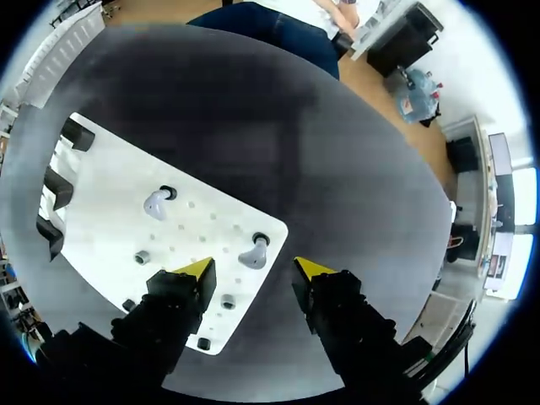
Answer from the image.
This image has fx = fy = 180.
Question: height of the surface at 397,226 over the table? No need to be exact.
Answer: 0 millimetres

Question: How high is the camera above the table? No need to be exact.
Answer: 147 millimetres

